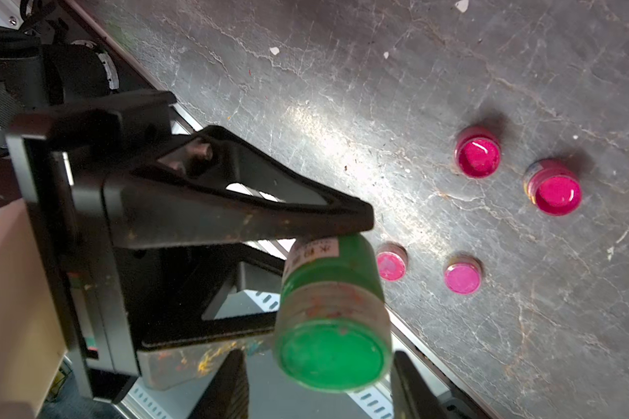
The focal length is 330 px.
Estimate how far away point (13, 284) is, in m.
0.09
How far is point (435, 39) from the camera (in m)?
0.26
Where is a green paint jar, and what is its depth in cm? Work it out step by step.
Location: (334, 329)
Endpoints: (275, 322), (384, 308)
Size in the image = √((384 − 275)² + (322 − 308)²) = 110 px
Physical size ≈ 3.1 cm
Distance from the camera = focal length × physical size / size in the image = 330 × 3.1 / 110 = 9.3 cm
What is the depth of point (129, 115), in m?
0.11
